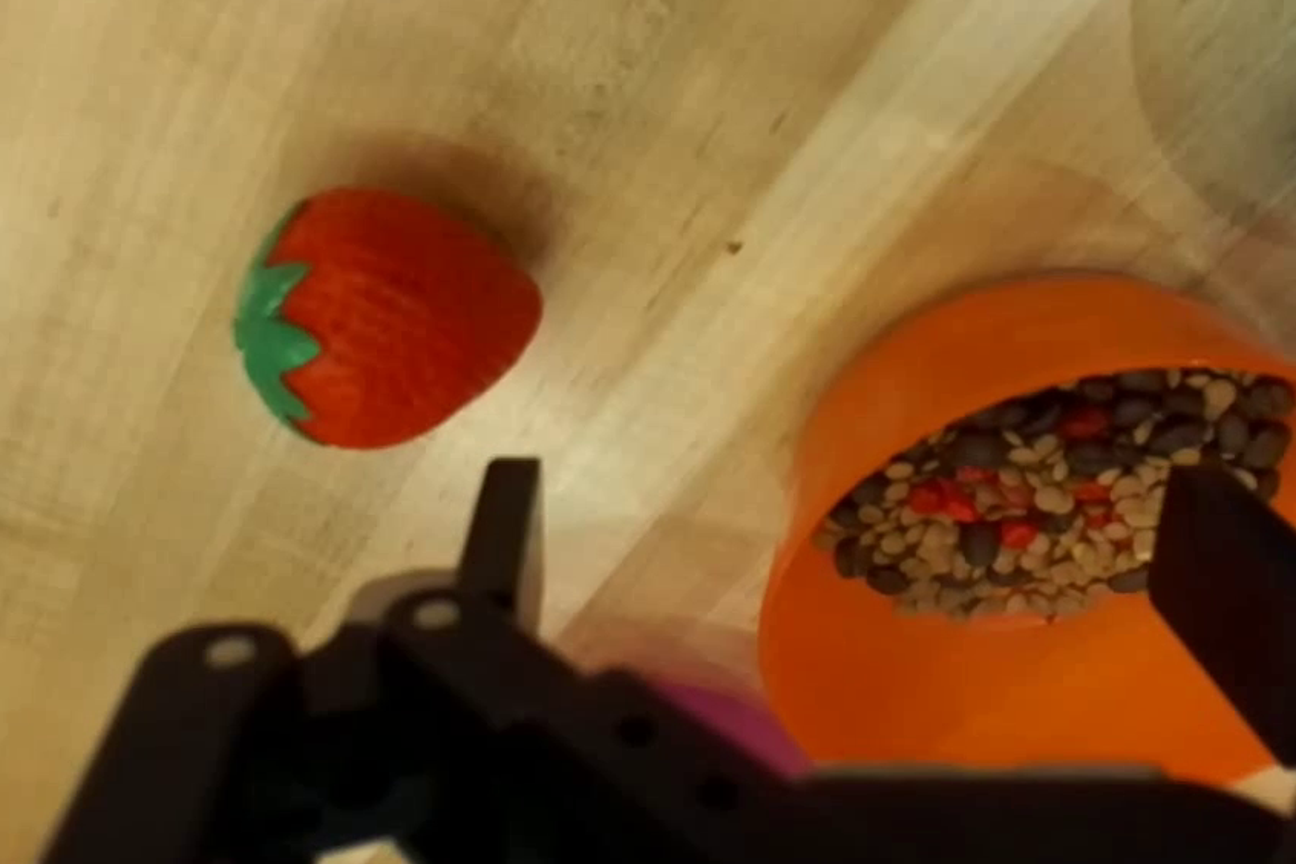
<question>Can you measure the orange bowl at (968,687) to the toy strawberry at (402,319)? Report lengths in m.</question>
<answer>It's about 0.162 m.</answer>
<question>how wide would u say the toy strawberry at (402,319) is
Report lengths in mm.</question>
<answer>I'd estimate 41 mm.</answer>
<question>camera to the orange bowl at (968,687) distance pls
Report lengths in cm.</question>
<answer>Its depth is about 26.0 cm.</answer>
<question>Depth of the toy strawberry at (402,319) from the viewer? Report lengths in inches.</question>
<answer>7.0 in, roughly.</answer>
